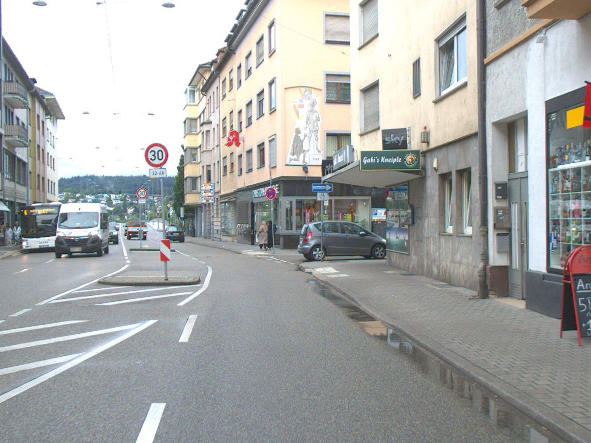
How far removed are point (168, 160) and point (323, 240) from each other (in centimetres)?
1170

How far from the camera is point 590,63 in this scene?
988 centimetres

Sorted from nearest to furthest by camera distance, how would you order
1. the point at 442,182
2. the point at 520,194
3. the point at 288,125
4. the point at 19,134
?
the point at 520,194, the point at 442,182, the point at 288,125, the point at 19,134

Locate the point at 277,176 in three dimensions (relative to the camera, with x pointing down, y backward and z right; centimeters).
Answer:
(-244, -4076, -98)

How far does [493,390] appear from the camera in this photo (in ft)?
22.3

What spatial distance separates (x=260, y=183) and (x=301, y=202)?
541 cm

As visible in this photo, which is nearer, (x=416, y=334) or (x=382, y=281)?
(x=416, y=334)

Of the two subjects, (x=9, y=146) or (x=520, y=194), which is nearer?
(x=520, y=194)

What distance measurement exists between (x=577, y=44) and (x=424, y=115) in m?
8.41

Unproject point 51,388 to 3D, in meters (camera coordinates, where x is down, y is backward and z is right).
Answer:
(1.49, -6.80, -2.29)

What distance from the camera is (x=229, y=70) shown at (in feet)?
194

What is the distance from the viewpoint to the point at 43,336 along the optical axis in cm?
986

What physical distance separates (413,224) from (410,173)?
1745mm

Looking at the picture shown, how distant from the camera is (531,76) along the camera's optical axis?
11908mm

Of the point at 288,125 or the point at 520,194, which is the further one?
the point at 288,125

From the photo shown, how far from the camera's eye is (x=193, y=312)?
12764mm

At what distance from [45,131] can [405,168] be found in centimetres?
6876

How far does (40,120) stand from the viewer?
75.4 meters

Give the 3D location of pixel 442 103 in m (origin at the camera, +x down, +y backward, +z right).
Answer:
(-2.69, -17.19, 3.50)

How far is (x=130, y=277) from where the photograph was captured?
20.4m

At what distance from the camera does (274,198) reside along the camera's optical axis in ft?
122

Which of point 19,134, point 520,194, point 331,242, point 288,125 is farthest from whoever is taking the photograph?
point 19,134

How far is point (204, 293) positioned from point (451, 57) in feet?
26.6
